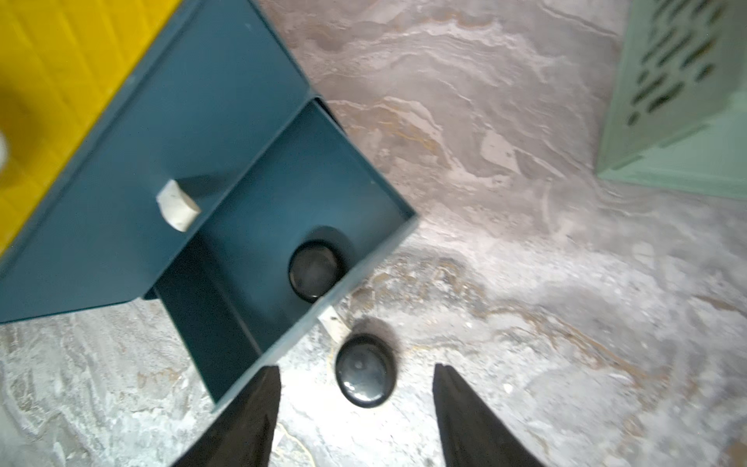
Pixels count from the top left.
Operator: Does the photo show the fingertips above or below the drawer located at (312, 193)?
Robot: The fingertips appear below the drawer located at (312, 193) in the photo.
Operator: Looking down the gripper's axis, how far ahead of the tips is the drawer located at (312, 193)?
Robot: Close to 0.161 m.
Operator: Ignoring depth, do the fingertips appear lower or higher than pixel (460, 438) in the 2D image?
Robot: In the 2D image, the fingertips appear higher than pixel (460, 438).
